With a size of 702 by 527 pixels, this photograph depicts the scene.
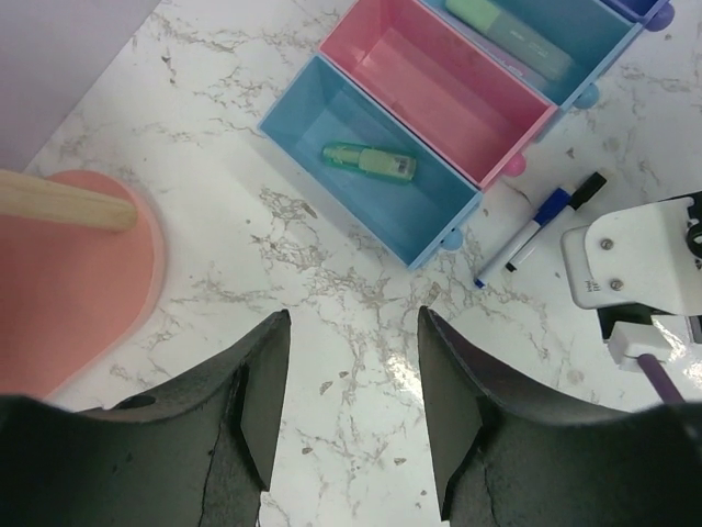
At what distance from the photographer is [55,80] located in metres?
0.419

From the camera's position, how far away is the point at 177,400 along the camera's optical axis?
0.245 feet

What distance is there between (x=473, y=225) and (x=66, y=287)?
15.35 inches

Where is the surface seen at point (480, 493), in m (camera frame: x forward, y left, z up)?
(0.075, -0.022, -0.040)

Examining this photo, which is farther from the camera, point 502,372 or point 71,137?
point 71,137

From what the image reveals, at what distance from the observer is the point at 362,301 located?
0.389 meters

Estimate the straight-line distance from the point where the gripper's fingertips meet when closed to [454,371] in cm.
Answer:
6.1

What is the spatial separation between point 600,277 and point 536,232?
166mm

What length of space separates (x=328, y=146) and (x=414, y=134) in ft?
0.312

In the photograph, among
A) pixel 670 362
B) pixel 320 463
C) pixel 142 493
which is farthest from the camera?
pixel 320 463

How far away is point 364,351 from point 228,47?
0.323 m

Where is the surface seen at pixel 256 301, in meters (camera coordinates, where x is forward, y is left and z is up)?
(0.408, 0.096, -0.034)

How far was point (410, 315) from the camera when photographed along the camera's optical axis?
38.1cm

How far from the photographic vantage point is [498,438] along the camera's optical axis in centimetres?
6.4

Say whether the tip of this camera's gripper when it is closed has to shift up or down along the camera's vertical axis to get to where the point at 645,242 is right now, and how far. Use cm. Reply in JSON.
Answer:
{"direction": "up", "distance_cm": 2.9}

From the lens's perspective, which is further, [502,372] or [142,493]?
[502,372]

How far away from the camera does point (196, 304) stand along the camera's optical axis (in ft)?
1.376

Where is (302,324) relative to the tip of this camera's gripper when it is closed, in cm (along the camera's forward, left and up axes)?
(25.0, 4.9, -3.6)

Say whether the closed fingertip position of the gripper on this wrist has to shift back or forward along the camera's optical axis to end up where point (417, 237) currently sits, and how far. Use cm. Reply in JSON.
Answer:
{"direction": "forward", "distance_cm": 22.8}

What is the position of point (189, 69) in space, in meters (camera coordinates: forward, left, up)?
(0.428, 0.168, 0.196)

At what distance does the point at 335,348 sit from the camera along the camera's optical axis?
0.393 meters

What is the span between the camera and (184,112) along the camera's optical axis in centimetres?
42.8

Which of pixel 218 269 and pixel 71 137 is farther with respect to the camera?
pixel 71 137

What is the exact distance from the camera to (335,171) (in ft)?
1.289

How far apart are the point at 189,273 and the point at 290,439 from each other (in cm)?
18.6

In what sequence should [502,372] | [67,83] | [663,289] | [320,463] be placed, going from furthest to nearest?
[67,83] → [320,463] → [663,289] → [502,372]

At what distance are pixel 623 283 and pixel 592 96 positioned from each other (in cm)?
18.9
